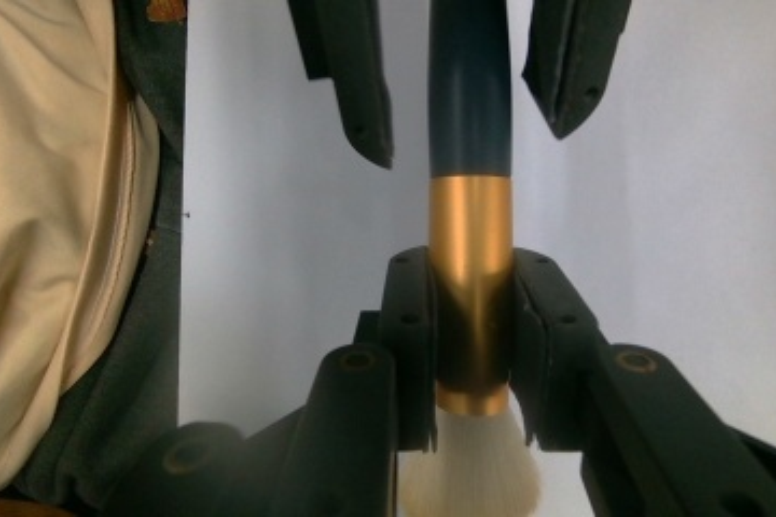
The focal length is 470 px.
Work out how far the gold ferrule at (468, 199) is from the camera's viewpoint. Use metres. 0.075 metres
Determine the physical width of the gold ferrule at (468, 199). Use metres. 0.012 metres
How long is the gold ferrule at (468, 199) in actual size? Use metres. 0.039 metres
